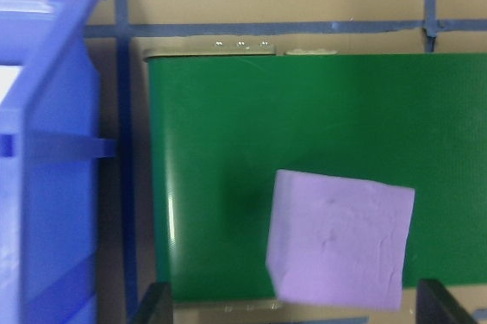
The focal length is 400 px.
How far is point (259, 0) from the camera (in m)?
0.31
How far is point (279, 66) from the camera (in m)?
0.24
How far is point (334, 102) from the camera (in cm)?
24.5
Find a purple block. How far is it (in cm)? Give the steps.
Location: (339, 230)
Edges: (330, 304), (346, 178)
Size in the image = sqrt((346 - 330)**2 + (304 - 178)**2) = 127 px
True size ~ 6.3 cm
Depth = focal length * true size / size in the image = 400 * 6.3 / 127 = 19.8 cm
